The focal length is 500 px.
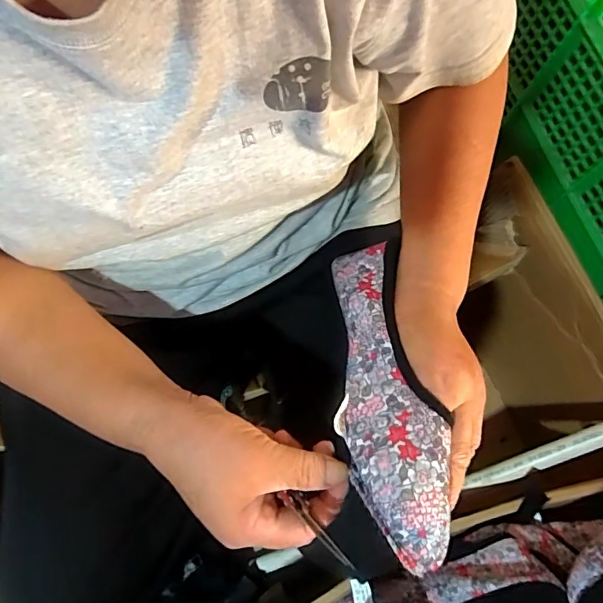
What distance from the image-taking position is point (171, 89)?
25.5cm

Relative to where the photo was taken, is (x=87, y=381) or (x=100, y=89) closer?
(x=100, y=89)

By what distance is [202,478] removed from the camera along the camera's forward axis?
11.08 inches

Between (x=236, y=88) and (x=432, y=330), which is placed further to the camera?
(x=432, y=330)

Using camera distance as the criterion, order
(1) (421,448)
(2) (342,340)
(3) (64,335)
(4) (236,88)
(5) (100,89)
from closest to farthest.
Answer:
(5) (100,89)
(4) (236,88)
(1) (421,448)
(3) (64,335)
(2) (342,340)

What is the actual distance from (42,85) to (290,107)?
126 millimetres

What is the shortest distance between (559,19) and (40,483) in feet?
2.371

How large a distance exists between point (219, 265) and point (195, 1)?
212 mm

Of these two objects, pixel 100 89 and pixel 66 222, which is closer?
pixel 100 89

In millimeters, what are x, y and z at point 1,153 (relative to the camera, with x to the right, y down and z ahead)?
(-151, -75, 251)

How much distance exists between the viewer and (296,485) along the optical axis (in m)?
0.292

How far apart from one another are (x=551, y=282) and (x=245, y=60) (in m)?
0.552

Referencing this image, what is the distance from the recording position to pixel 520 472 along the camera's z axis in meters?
0.603

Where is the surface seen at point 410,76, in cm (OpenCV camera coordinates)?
(7.4, -15.1, 33.4)

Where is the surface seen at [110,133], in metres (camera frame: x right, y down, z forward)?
(-0.103, -0.090, 0.268)

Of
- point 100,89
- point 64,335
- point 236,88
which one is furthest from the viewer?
point 64,335

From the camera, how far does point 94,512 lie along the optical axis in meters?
0.434

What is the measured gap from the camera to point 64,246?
0.338m

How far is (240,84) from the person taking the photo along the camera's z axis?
0.270m

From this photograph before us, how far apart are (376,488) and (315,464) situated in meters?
0.038

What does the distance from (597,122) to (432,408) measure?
45.0 cm

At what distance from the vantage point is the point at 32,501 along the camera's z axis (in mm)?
428

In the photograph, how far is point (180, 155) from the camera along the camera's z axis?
0.980 ft
